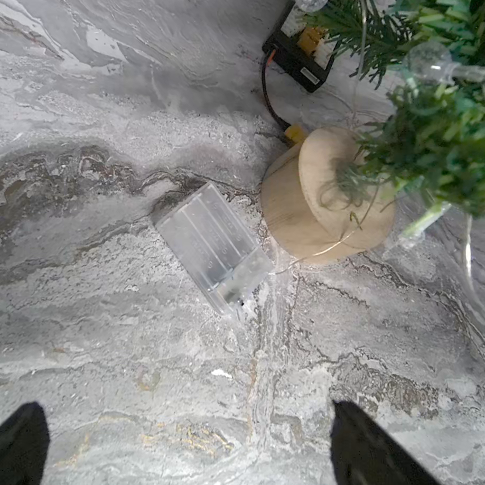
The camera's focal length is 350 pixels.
* **the translucent battery box_width:** 54 mm
* **the translucent battery box major axis length:** 76 mm
* **the translucent battery box camera distance:** 245 mm
